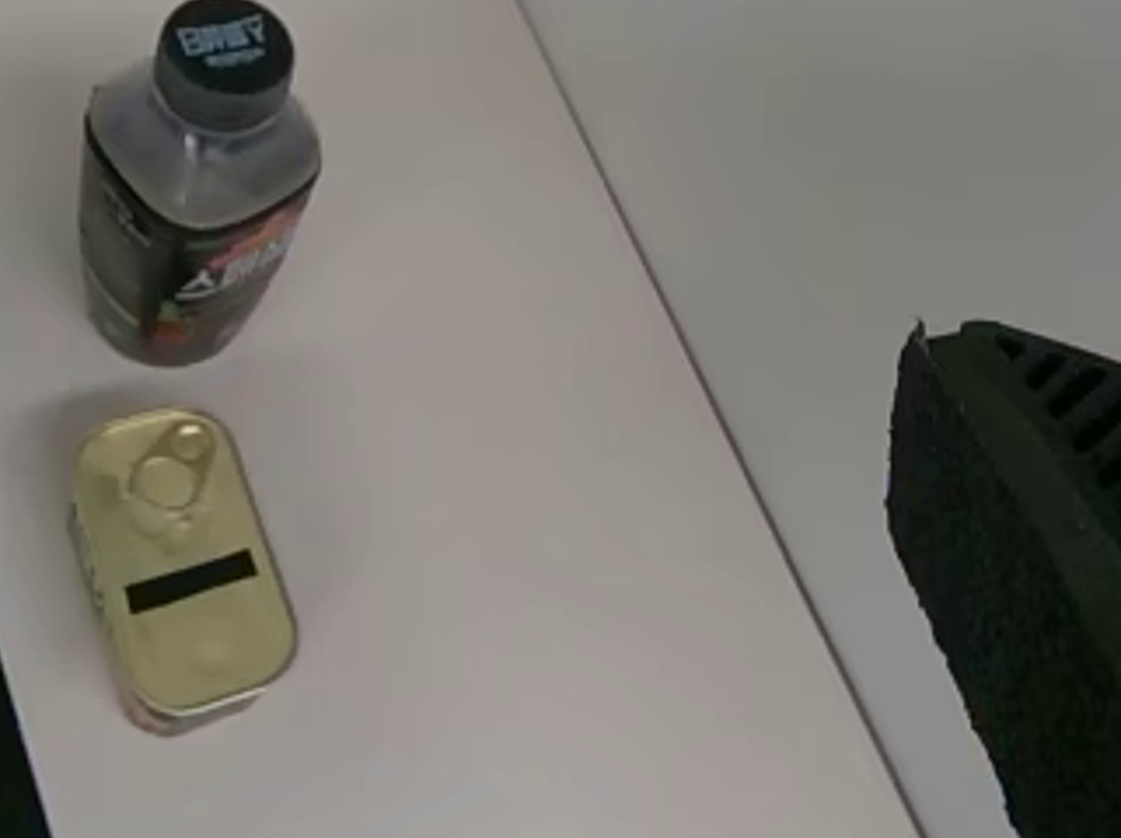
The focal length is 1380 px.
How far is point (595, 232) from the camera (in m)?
0.625
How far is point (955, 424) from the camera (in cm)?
10.1
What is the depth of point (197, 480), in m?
0.463
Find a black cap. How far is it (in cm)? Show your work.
Location: (221, 54)
Opposite edges: (158, 51), (292, 73)
Apparent span = √((292 - 158)² + (73 - 51)²) = 136 px
Physical span ≈ 3.9 cm
Depth = focal length × physical span / apparent span = 1380 × 3.9 / 136 = 39.6 cm
